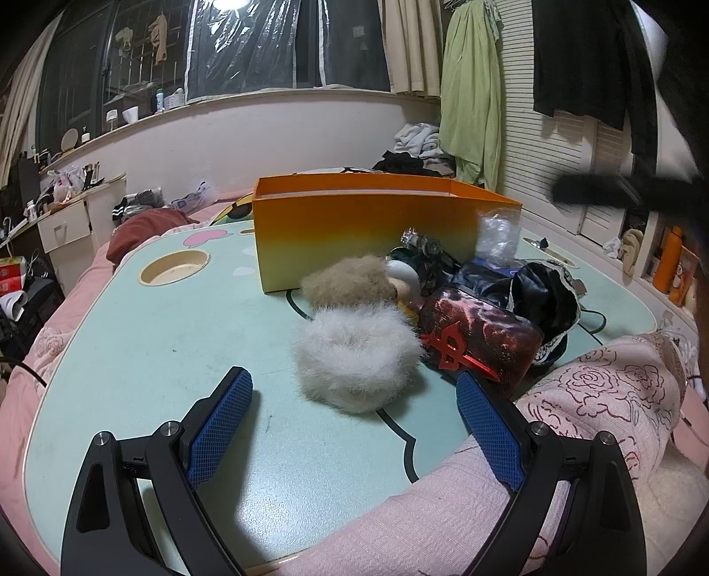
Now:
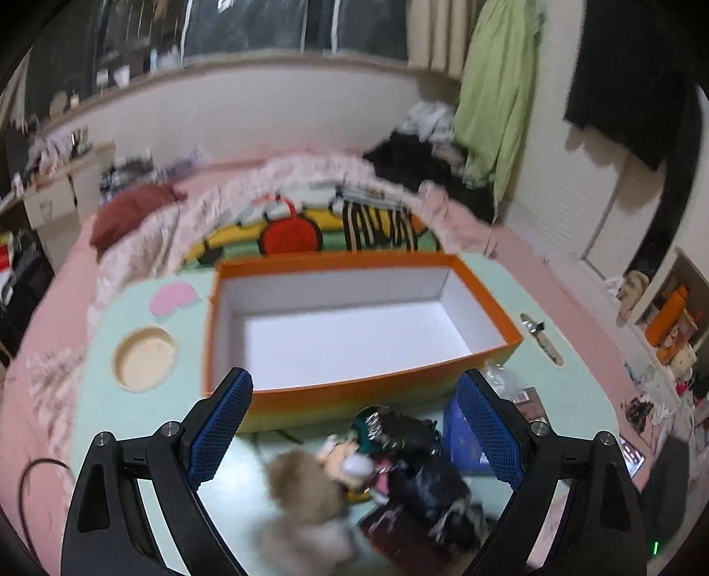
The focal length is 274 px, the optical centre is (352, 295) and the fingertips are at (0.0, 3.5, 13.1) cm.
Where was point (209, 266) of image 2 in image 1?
[239, 219]
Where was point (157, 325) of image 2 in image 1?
[190, 250]
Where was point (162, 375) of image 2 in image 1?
[193, 272]
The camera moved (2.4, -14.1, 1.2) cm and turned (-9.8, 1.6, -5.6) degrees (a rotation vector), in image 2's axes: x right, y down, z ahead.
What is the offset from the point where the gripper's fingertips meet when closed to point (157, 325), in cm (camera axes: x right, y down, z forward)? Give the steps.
Match in image 1: (190, 250)
Lens distortion: too large to triangulate
Depth ≈ 22.7 cm
Right of the camera ≈ -20.0 cm
Down from the camera ≈ 3.1 cm
From the fingertips = (right, down, depth) - fingertips = (-20.0, 3.1, 22.7) - (0.0, 3.5, 13.1) = (-20.0, -0.4, 9.6) cm
Between the fingers? no
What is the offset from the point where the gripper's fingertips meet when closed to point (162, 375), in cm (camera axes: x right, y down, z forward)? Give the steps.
Match in image 1: (193, 272)
Lens distortion: too large to triangulate
Depth ≈ 19.2 cm
Right of the camera ≈ -16.9 cm
Down from the camera ≈ 7.0 cm
From the fingertips = (right, down, depth) - fingertips = (-16.9, 7.0, 19.2) - (0.0, 3.5, 13.1) = (-16.9, 3.5, 6.1) cm
Between the fingers? no
